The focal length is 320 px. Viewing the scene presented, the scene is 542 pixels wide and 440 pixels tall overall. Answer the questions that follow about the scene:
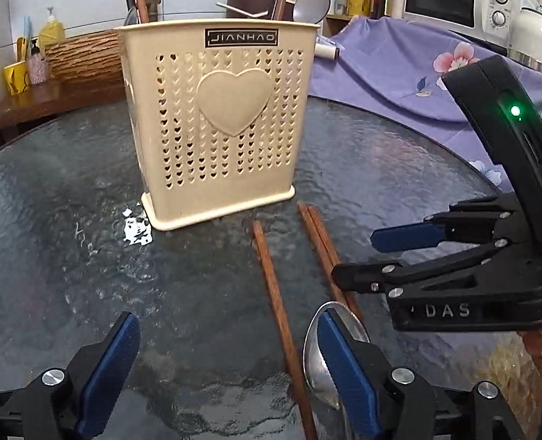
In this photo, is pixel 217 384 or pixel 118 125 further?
pixel 118 125

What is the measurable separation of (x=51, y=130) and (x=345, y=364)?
55.0 cm

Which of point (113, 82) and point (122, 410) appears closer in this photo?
point (122, 410)

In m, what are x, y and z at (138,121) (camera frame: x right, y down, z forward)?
(-0.084, -0.066, 0.186)

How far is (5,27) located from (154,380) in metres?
1.25

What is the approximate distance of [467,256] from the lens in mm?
127

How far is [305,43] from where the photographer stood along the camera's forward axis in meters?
0.21

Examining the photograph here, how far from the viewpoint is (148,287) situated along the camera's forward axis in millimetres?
196

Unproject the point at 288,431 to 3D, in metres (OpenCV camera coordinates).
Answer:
(0.012, 0.104, 0.131)

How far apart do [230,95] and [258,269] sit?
0.12 metres

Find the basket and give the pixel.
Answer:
[220,117]

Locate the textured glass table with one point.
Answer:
(25, 245)

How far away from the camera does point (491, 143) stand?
9.9 cm

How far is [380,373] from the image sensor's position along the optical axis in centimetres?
8.0

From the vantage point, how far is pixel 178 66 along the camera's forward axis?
0.564 ft

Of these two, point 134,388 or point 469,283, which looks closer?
point 469,283

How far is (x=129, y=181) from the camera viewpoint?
0.30 m

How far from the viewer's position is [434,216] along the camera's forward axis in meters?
0.20

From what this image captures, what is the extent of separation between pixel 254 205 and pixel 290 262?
2.70 inches
